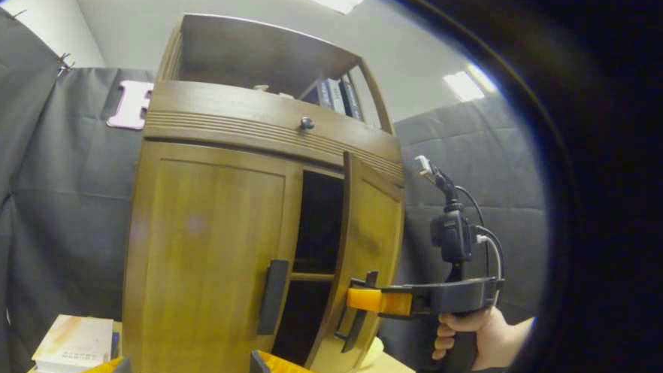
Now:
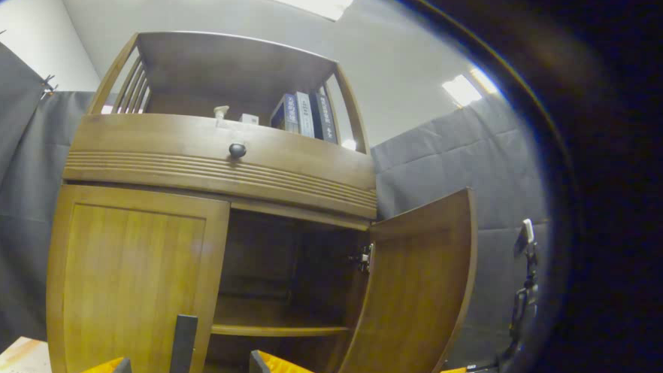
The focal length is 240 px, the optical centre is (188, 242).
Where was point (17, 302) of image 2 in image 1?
[46, 279]
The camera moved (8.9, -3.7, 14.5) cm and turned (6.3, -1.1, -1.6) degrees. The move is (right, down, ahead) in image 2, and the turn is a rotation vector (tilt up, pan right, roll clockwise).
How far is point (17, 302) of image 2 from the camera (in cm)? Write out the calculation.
In image 1: (46, 279)
Lens distortion: too large to triangulate
Depth by eye ≈ 81.7 cm
